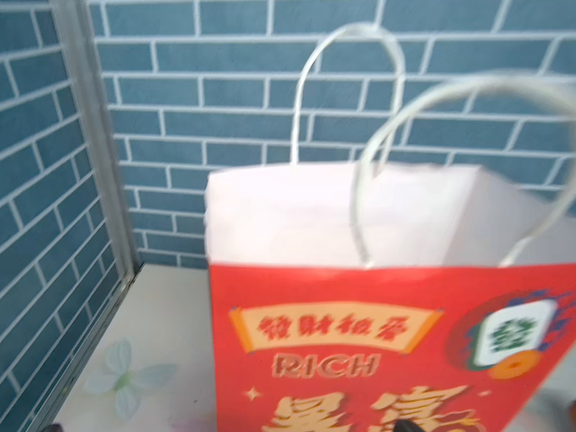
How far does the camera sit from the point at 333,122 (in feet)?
1.622

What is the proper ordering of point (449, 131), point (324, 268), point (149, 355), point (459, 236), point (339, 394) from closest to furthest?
point (324, 268), point (339, 394), point (459, 236), point (149, 355), point (449, 131)

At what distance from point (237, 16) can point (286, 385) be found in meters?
0.411

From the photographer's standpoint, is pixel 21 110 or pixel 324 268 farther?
pixel 21 110

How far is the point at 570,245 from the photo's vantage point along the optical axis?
221 mm

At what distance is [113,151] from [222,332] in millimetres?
453

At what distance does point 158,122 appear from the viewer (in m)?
0.496

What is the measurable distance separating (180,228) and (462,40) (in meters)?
0.473

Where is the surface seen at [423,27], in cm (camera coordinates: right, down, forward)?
(15.1, -20.3, 44.2)

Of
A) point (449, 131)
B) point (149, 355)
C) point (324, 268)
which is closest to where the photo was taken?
point (324, 268)

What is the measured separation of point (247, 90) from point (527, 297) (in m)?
0.391

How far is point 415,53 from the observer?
0.455 metres

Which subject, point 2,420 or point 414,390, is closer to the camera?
point 414,390

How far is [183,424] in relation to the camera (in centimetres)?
34.2

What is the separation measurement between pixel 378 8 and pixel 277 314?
0.394m

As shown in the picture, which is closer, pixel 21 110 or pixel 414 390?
pixel 414 390

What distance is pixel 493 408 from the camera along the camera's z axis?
0.243m

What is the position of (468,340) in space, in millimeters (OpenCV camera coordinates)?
(96, 65, 198)

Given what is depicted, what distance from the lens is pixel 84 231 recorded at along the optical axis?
18.60 inches

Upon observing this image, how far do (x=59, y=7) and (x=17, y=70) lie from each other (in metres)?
0.111

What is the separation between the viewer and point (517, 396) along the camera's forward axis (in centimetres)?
23.8

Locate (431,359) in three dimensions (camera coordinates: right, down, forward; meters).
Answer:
(0.079, 0.078, 0.202)

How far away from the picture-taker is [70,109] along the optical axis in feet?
1.416
